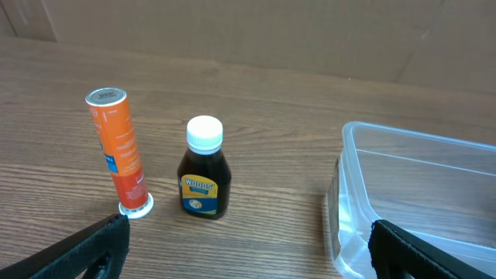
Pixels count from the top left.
aim check on the white cap near (205, 130), tolerance 2 centimetres
Write 1 for yes and 0 for no.
0
How far forward, along the gripper's axis, is the white cap near (205, 130) from the tips of the jaws? Report lengths in cm. Leave out the unit.
11.6
